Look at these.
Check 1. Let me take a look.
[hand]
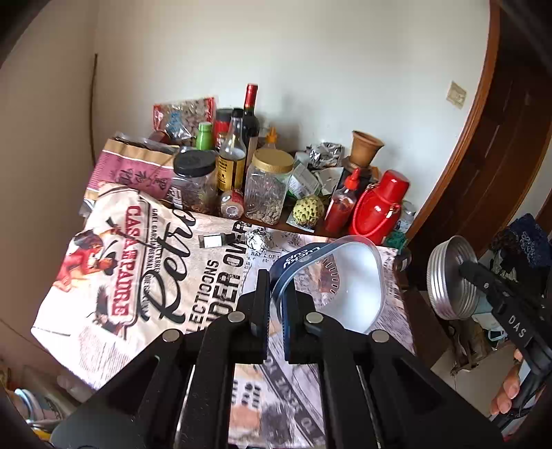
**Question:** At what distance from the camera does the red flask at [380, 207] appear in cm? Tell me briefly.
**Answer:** Close to 42.1 cm.

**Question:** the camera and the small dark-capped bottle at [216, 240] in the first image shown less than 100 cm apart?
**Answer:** Yes.

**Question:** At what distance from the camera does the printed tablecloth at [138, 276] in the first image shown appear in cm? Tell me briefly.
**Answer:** Approximately 33.4 cm.

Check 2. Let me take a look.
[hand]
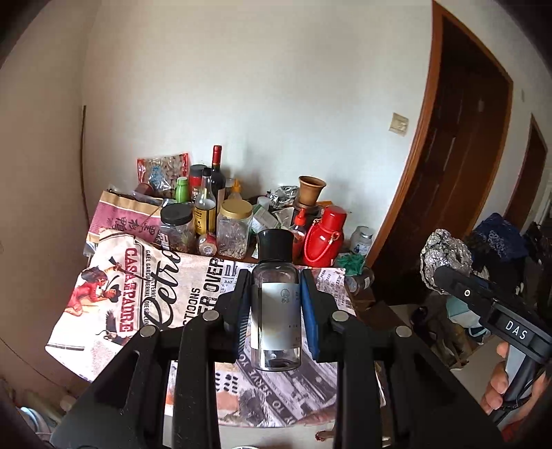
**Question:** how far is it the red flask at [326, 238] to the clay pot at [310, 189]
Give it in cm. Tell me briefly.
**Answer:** It's about 15.4 cm.

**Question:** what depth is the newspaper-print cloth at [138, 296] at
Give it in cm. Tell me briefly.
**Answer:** Depth: 42.5 cm.

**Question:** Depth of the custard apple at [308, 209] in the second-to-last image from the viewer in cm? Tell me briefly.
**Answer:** Roughly 48.9 cm from the viewpoint.

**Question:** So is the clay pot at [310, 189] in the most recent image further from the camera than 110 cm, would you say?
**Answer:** No.

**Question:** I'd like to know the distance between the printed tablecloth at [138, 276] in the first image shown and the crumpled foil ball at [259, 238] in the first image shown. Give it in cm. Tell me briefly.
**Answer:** That's roughly 25.3 cm.

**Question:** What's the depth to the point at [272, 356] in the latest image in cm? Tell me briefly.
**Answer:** That's 10.1 cm.

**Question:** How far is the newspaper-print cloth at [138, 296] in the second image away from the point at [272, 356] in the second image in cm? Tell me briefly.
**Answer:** My estimate is 48.4 cm.

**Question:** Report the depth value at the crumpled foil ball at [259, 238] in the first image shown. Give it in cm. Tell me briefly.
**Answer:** I'd say 41.0 cm.

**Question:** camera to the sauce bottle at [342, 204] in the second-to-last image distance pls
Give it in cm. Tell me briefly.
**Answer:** Estimated at 48.3 cm.

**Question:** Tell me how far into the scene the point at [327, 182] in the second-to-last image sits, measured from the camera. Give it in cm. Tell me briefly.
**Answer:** 63.2 cm from the camera.

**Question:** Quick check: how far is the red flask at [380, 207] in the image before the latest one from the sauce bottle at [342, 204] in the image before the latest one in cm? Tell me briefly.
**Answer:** Just about 9.4 cm.

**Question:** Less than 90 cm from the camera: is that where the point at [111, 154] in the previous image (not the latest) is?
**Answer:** Yes.

